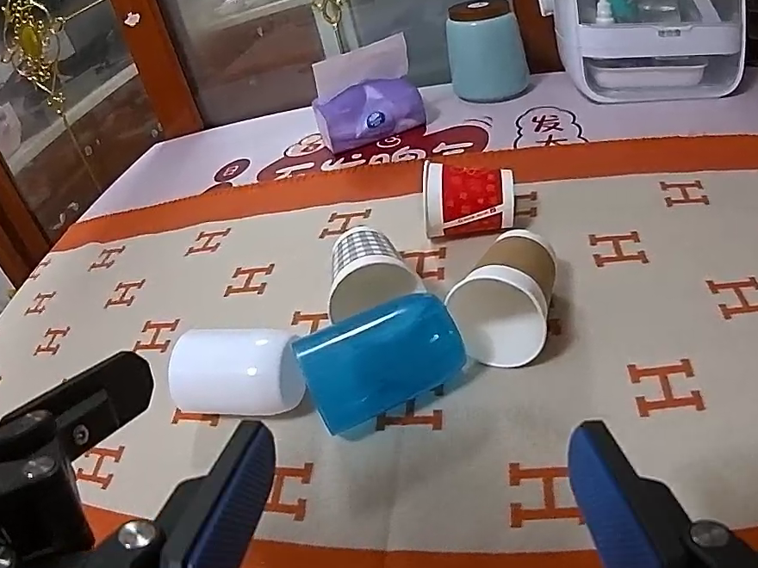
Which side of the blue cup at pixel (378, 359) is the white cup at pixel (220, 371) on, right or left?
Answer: left
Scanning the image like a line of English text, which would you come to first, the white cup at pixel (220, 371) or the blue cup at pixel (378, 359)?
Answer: the white cup
